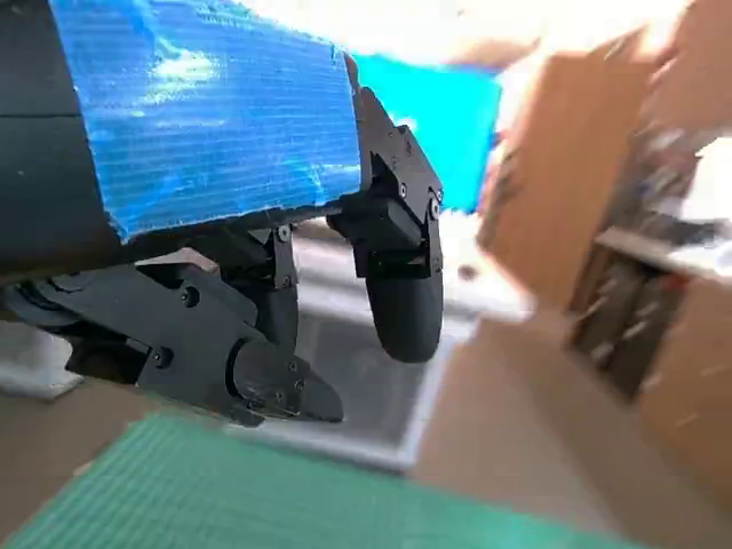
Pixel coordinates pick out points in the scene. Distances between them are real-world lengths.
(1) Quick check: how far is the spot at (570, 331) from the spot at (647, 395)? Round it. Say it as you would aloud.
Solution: three feet
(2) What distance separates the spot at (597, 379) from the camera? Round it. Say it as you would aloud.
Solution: nine feet
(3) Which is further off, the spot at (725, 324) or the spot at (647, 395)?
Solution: the spot at (647, 395)
